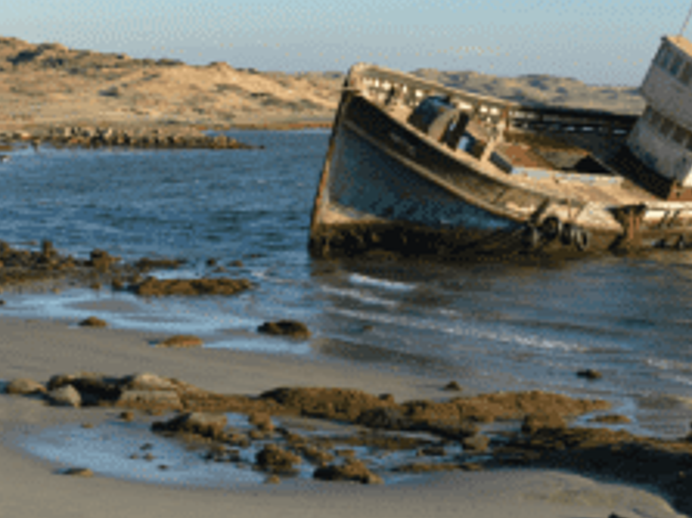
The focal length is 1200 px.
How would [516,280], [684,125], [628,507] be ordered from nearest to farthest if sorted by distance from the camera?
[628,507]
[516,280]
[684,125]

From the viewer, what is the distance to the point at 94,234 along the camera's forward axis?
3959 centimetres

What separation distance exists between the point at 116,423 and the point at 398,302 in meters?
13.9

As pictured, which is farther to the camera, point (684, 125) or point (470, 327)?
point (684, 125)

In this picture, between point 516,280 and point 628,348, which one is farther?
point 516,280

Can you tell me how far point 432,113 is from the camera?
122 feet

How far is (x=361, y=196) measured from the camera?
35.3 m

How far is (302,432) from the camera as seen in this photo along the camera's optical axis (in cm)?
1518

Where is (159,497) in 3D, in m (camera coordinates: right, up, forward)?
(-1.80, -2.28, 11.70)

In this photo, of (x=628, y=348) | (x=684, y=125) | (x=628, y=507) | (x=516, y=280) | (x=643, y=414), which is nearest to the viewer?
(x=628, y=507)

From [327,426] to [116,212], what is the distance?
33.0m

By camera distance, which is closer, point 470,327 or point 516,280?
point 470,327

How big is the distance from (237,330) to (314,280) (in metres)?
8.15

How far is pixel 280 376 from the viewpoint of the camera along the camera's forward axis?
61.7 feet

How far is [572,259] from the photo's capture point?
36.6m

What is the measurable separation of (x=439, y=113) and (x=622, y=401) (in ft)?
63.1

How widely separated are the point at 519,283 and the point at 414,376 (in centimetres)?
1231

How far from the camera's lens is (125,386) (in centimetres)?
1623

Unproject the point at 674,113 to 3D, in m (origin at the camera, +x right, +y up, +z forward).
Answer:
(10.74, 4.80, 39.35)

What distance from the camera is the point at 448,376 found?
19807mm

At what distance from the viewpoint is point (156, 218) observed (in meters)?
45.7

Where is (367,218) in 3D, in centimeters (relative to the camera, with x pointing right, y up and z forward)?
(63, 121, 3538)

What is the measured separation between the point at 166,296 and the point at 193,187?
3555cm
